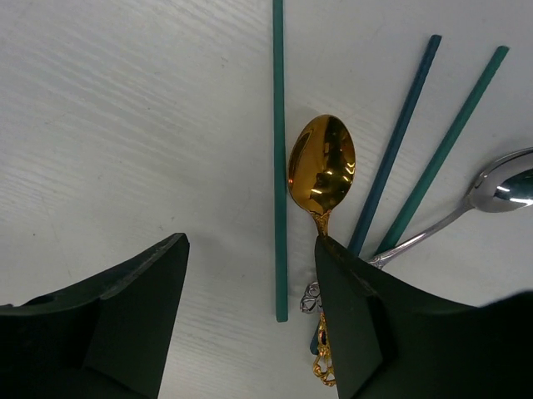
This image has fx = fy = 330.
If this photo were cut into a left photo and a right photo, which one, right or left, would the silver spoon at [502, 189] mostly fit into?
right

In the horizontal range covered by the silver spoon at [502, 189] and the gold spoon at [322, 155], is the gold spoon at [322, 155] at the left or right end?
left

